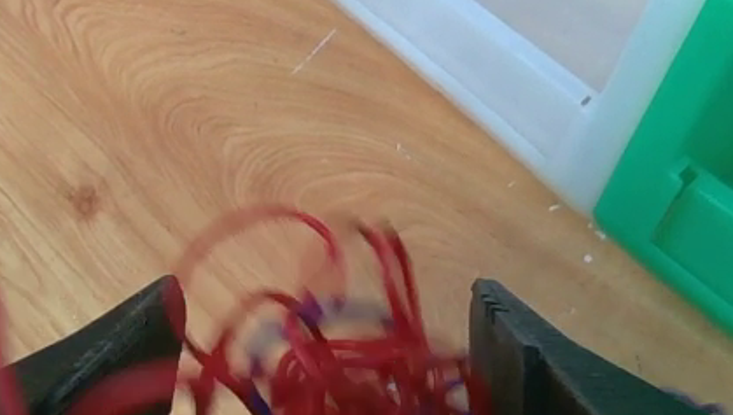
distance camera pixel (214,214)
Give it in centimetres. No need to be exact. The depth is 26 cm.
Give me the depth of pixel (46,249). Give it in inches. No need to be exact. 11 in.
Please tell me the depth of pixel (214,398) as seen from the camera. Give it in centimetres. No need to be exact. 23 cm, roughly.
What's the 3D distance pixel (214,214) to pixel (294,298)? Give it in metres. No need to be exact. The distance is about 0.05 m.
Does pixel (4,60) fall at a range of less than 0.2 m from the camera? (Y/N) N.
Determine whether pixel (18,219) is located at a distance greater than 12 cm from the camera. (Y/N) Y.
